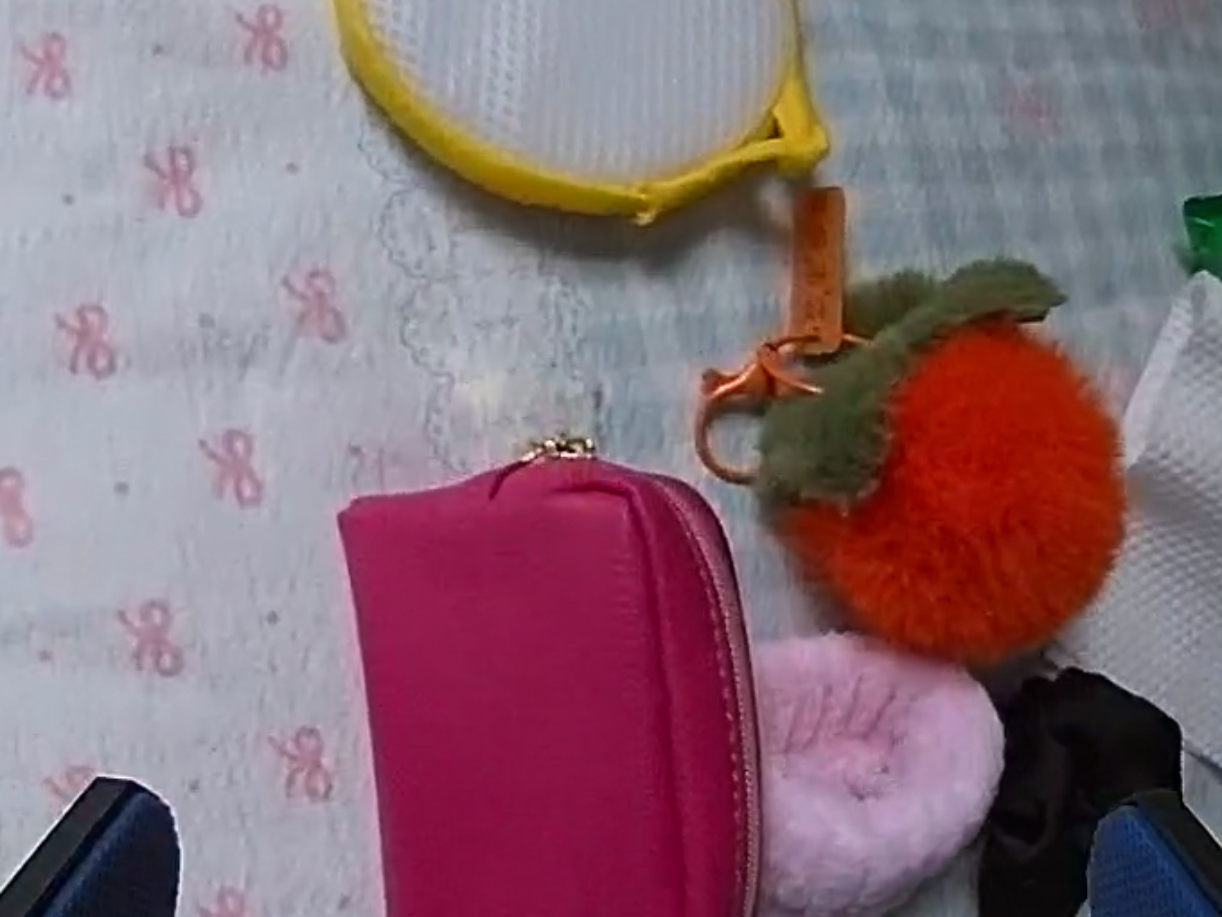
Tell me how far into the scene the magenta zip pouch sits, measured from the camera. Give it in cm. No need to be exact.
Answer: Around 17 cm.
At what distance from the camera does the orange plush pom-pom charm appear? Give it in cm. No need to be exact.
Answer: Around 20 cm.
Width of the orange plush pom-pom charm greater than 15 cm? Yes or no?
Answer: No.
